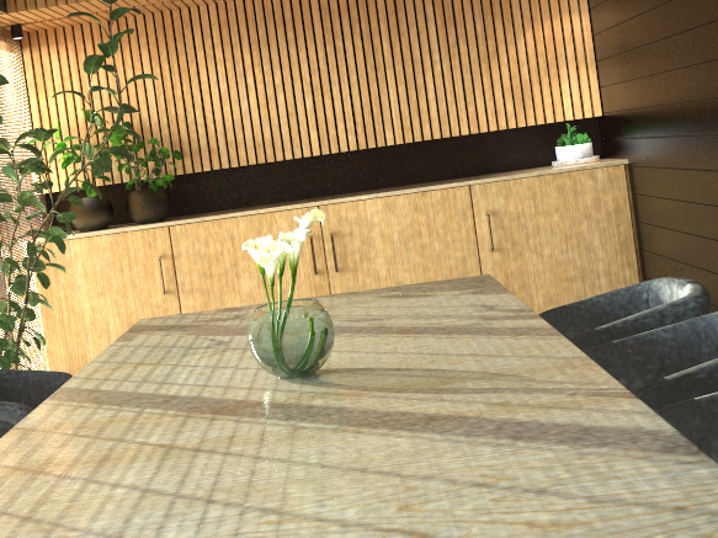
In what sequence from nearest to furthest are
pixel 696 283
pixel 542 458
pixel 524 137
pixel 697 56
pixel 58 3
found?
pixel 542 458 < pixel 696 283 < pixel 697 56 < pixel 58 3 < pixel 524 137

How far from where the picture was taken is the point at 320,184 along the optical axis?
9.63 meters

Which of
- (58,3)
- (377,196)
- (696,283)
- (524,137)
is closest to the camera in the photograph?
(696,283)

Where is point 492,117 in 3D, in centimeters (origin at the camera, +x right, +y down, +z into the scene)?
(113, -129, 939)

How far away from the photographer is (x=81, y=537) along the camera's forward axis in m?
2.30

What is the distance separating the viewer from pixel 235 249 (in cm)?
887

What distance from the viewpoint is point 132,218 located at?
356 inches

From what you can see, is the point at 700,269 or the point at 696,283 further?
the point at 700,269

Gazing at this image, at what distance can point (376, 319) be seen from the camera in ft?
15.4

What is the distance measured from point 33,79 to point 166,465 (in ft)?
23.8

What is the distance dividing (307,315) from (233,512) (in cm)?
130

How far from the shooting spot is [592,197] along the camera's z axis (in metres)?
8.88

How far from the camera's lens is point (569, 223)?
8.89m

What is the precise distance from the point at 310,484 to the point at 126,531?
427 mm

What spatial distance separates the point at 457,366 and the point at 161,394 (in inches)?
38.8

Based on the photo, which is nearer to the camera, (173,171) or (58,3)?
(58,3)

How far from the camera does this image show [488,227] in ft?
28.9

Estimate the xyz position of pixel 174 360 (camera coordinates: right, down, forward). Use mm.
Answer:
(-730, 361, 4303)

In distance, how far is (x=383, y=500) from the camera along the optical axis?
2320 millimetres

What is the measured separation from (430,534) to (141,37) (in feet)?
25.8

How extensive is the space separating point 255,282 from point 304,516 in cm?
667

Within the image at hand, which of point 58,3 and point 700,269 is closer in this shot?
point 700,269

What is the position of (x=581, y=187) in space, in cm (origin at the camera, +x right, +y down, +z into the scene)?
(176, -65, 887)
